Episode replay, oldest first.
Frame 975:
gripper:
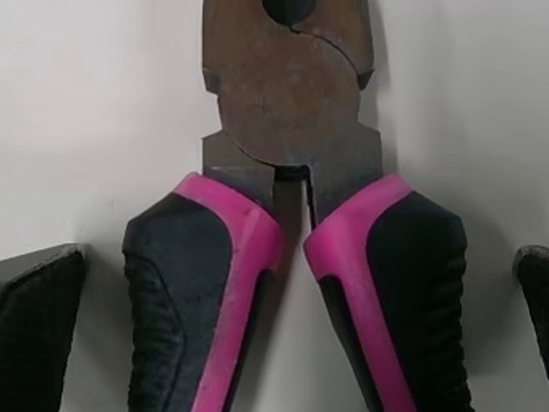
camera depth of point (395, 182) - 0.092m.
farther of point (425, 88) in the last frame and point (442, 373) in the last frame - Point (425, 88) in the last frame.
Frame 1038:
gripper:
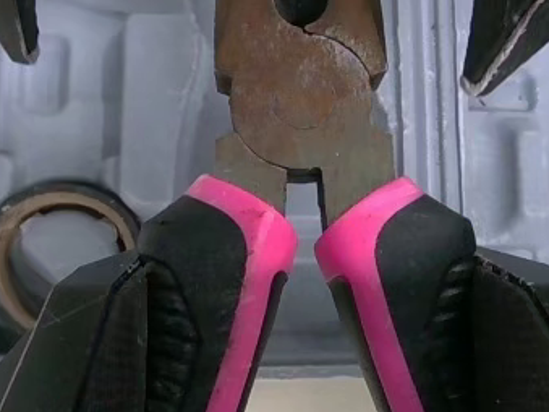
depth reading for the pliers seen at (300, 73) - 0.105m.
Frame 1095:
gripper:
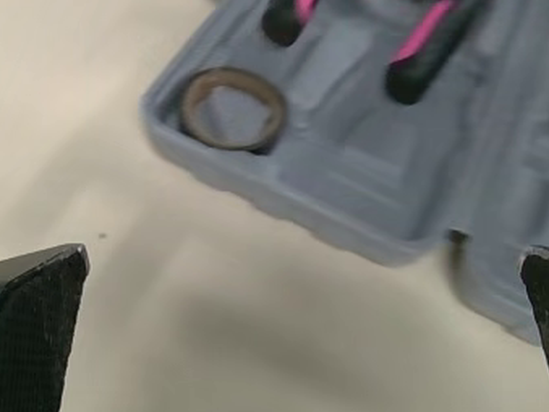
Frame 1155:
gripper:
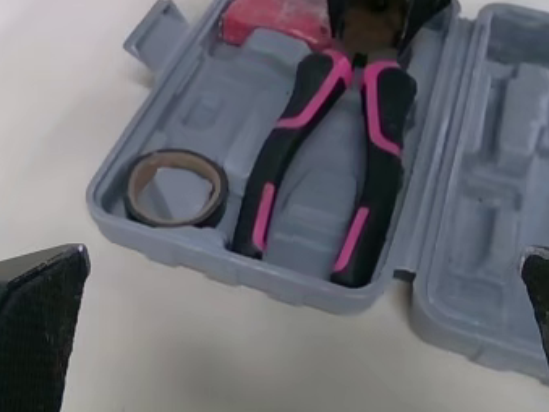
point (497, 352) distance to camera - 0.218m.
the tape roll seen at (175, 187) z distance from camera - 0.258m.
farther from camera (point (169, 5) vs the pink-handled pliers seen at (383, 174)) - Point (169, 5).
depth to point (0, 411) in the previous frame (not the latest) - 0.068m.
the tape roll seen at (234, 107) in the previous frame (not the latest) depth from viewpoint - 0.249m.
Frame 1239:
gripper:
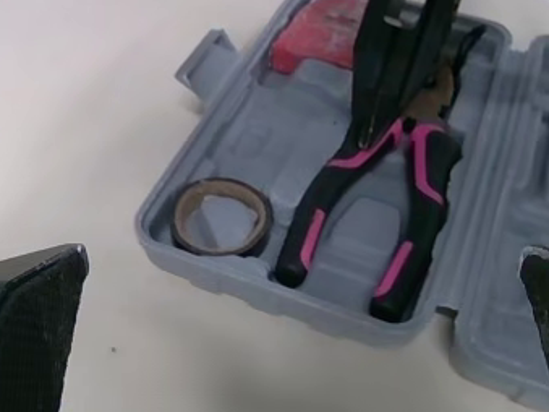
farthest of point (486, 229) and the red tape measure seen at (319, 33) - The red tape measure seen at (319, 33).
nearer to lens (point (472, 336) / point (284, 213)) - Point (472, 336).
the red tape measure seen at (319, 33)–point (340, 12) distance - 0.022m.
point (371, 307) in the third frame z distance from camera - 0.224m.
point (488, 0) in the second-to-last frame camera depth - 0.370m.
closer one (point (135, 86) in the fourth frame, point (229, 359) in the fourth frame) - Point (229, 359) in the fourth frame.
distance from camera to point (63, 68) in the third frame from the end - 0.258m.
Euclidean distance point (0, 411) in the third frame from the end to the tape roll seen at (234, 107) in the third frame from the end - 0.191m.
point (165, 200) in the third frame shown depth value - 0.234m.
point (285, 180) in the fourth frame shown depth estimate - 0.268m.
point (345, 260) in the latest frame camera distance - 0.258m.
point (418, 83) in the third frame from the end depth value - 0.187m.
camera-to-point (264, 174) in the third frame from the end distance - 0.228m.
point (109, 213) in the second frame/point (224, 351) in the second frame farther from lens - Point (109, 213) in the second frame.
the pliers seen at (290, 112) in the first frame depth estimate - 0.093m.
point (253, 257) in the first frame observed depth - 0.087m.
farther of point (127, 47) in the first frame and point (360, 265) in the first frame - Point (127, 47) in the first frame.
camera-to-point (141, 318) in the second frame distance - 0.087m.
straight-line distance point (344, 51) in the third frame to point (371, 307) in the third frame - 0.113m.
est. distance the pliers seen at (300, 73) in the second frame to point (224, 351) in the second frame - 0.047m.
